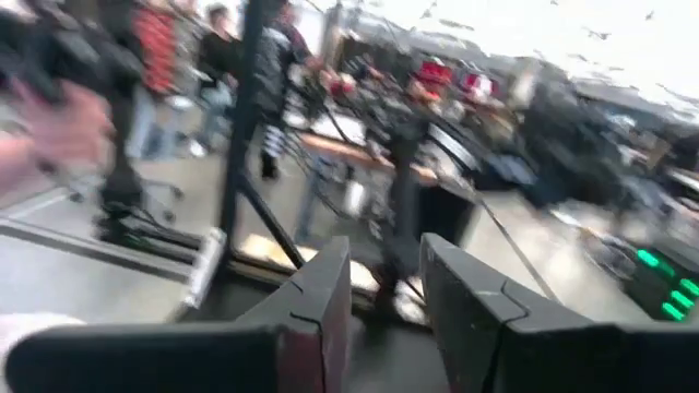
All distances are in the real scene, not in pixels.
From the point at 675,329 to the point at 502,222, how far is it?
444.3cm

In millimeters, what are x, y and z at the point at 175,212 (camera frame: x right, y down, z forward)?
(-1216, 117, 2495)

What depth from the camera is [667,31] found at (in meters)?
3.993

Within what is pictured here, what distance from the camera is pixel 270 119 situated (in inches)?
79.19

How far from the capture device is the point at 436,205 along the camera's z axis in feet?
9.273

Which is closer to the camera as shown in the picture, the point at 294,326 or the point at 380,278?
the point at 294,326

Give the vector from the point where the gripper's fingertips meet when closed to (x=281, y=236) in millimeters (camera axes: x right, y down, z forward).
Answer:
(-145, 63, 604)

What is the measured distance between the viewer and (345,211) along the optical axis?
297.8cm

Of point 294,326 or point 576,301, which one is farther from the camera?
point 576,301

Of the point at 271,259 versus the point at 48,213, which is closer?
the point at 271,259

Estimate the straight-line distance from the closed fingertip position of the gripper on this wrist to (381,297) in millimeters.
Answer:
700

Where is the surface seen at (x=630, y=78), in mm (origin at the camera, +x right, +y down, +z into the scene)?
(3375, -1405, 4219)

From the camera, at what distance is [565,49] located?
4372 millimetres

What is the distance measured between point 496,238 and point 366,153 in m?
2.251

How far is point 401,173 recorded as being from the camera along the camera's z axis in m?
0.707

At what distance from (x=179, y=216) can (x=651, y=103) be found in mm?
5202

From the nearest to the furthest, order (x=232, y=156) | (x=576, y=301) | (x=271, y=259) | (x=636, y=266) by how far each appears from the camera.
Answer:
(x=232, y=156) < (x=271, y=259) < (x=576, y=301) < (x=636, y=266)

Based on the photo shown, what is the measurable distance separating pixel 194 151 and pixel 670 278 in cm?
388.8

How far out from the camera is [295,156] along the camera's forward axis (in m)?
2.200

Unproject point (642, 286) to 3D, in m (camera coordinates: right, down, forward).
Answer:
(2.501, 0.773, 2.999)

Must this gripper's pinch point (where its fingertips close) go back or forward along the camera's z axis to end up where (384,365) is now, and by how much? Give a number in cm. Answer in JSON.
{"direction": "forward", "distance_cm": 53.9}

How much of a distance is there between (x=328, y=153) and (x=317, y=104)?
1.559ft

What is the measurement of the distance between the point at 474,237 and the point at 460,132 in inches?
121.42

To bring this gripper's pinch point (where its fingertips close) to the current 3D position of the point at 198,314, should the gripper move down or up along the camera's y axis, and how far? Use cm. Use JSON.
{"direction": "down", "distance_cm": 20.1}

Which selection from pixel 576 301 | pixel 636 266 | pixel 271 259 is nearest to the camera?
pixel 271 259

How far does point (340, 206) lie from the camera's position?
2.990m

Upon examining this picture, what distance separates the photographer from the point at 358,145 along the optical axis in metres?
2.051
